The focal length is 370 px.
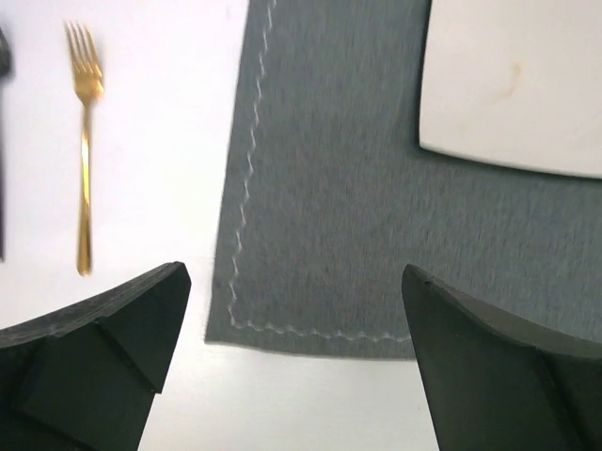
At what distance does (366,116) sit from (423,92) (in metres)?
0.054

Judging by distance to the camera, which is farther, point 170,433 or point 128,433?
point 170,433

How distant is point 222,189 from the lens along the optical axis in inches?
13.06

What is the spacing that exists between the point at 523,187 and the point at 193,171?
11.89 inches

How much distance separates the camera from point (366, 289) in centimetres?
33.8

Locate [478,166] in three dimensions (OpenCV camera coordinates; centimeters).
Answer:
(15.9, -5.7, 33.5)

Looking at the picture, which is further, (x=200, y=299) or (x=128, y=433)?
(x=200, y=299)

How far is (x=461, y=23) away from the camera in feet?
1.074

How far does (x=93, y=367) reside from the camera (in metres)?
0.086

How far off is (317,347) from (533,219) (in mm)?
231

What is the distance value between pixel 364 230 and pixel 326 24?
0.624 ft

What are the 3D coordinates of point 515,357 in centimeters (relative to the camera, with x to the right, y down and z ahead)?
(4.0, 2.5, 6.9)

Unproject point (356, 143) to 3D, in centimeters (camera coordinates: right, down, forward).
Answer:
(4.7, -7.8, 33.4)

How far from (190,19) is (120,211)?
0.607ft

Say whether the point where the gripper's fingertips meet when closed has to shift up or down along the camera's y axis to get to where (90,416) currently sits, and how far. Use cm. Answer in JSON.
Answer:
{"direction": "down", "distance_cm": 2.8}

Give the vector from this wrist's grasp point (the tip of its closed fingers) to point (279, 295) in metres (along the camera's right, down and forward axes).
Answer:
(-0.018, 0.044, 0.186)

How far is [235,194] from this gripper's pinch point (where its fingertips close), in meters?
0.197

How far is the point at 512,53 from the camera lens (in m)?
0.329

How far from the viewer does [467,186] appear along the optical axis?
336 mm

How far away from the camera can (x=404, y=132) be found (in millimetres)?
334

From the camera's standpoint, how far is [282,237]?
0.335 metres

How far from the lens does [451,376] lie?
0.331ft

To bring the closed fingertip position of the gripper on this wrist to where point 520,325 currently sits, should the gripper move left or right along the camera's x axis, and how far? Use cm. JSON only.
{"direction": "right", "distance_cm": 5.4}

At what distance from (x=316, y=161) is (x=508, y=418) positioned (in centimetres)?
28.1
